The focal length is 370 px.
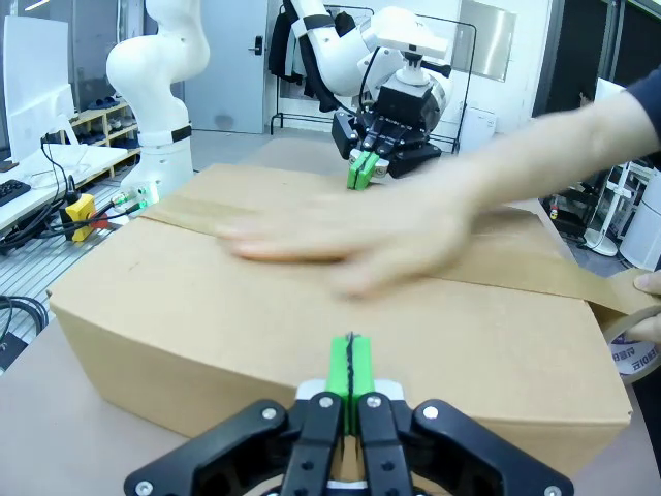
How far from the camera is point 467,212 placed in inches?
9.90

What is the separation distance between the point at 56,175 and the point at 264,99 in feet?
10.526

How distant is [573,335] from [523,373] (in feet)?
0.189

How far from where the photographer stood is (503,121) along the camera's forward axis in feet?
11.497

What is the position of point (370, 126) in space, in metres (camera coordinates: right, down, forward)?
(0.043, -0.144, 0.387)

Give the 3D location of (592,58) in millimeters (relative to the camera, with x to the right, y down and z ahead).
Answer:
(2723, -2077, 2730)

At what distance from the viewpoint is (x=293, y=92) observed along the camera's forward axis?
12.552ft

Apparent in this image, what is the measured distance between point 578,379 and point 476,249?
0.422ft

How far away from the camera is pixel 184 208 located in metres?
0.285

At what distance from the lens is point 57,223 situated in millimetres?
668

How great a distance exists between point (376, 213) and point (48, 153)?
121.8 cm

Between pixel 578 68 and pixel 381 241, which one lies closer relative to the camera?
pixel 381 241

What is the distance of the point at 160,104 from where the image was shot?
61.0 cm

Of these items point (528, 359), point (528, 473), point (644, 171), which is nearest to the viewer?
point (528, 473)

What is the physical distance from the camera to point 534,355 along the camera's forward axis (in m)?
0.180

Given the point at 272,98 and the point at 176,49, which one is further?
the point at 272,98

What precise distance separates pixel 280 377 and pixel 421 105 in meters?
0.329

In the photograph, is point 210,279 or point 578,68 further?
point 578,68

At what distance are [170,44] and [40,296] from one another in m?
0.520

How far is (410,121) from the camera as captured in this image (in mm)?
388

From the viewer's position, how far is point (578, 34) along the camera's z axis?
2.661 meters

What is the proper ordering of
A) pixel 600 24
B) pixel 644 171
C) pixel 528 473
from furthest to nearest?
pixel 600 24
pixel 644 171
pixel 528 473

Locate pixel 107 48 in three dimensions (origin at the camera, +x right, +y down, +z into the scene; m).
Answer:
(-2.051, -1.929, 2.554)
